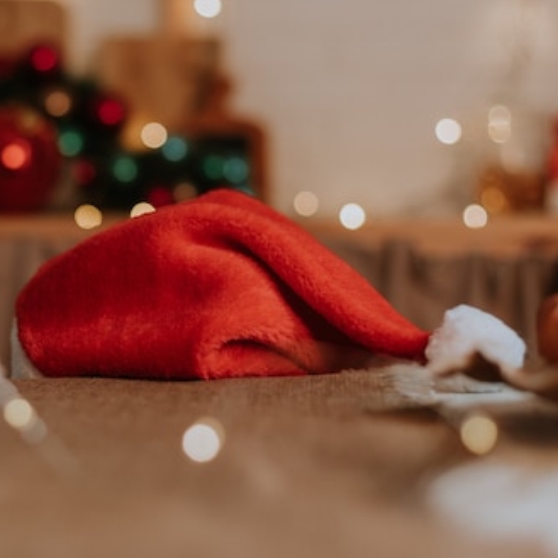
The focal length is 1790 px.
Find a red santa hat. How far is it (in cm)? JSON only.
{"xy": [223, 302], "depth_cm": 114.4}
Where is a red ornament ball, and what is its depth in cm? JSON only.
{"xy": [5, 160], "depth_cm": 201.5}
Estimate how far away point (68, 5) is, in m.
2.267
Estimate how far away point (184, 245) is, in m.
1.163
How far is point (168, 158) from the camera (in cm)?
206.1
